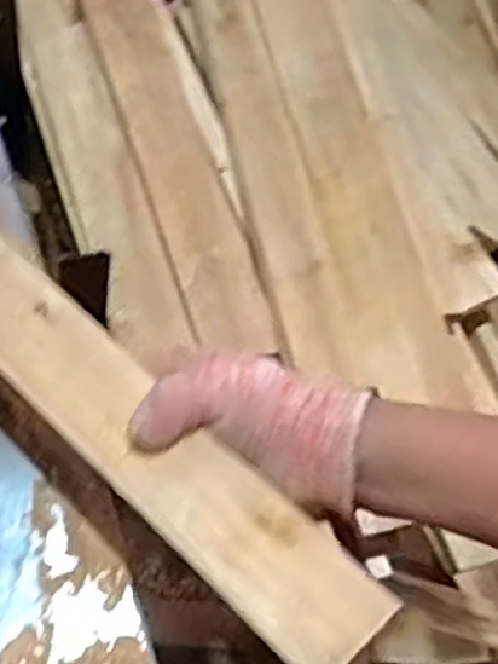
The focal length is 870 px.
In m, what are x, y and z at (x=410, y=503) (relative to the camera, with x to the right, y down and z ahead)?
(0.081, 0.088, 0.468)

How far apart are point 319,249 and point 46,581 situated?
0.335 m

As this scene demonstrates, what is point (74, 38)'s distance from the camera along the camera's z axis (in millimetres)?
803

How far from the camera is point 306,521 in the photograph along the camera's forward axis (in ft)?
1.565

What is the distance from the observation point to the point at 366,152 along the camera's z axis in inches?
29.83

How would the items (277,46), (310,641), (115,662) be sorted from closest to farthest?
1. (310,641)
2. (115,662)
3. (277,46)

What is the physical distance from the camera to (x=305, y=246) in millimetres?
721

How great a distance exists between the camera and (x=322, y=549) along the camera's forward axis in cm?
46.9

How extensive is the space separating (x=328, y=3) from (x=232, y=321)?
358 millimetres

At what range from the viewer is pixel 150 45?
0.805 metres

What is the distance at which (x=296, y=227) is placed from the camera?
2.400 ft

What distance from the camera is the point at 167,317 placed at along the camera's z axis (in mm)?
687

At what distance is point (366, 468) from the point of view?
0.475 metres

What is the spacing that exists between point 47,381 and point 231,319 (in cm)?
20.3

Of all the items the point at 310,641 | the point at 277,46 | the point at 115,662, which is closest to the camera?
the point at 310,641

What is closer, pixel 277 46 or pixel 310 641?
pixel 310 641

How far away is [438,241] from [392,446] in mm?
346

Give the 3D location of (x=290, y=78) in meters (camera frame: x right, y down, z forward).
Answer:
(0.035, -0.230, 0.795)

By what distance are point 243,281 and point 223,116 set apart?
179 millimetres

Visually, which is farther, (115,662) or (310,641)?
(115,662)

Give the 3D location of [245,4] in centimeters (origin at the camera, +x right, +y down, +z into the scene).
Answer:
(-0.5, -31.8, 84.2)

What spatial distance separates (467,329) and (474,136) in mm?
252
